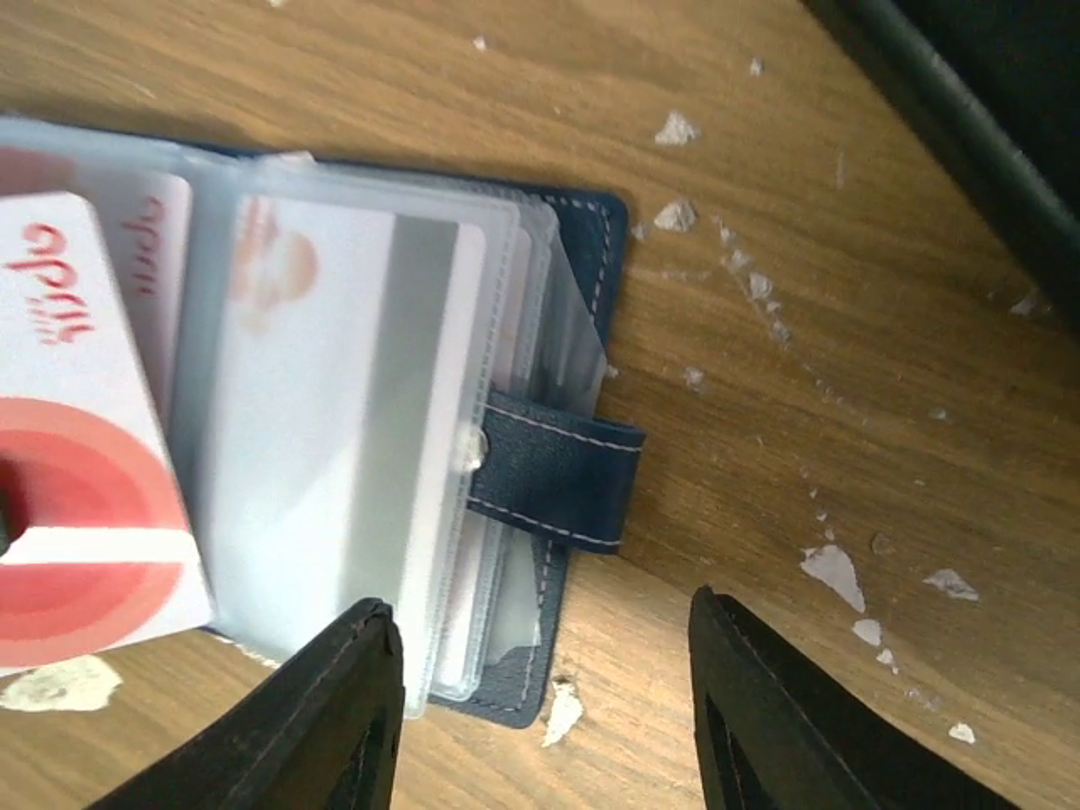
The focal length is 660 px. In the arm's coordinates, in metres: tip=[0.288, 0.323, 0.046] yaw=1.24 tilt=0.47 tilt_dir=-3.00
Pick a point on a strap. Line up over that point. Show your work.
Strap: pixel (557, 481)
Where the gripper would land: (584, 570)
Gap right in the picture ≈ -0.002 m
Gap up in the picture ≈ 0.019 m
Picture right, in the arm's axes = (cos(yaw), sin(yaw)) = (cos(1.24), sin(1.24)) = (0.325, 0.946)
Picture up, in the arm's axes = (-sin(yaw), cos(yaw)) = (-0.946, 0.325)
Move = gap right * picture right + gap up * picture up = -0.002 * (0.325, 0.946) + 0.019 * (-0.946, 0.325) = (-0.019, 0.004) m
Target = tip + move = (0.288, 0.323) + (-0.019, 0.004) = (0.269, 0.327) m
Length of the move = sqrt((-0.019)^2 + 0.004^2) = 0.019 m
Lined up before moving (within 0.02 m)? 0.019 < 0.02, so yes
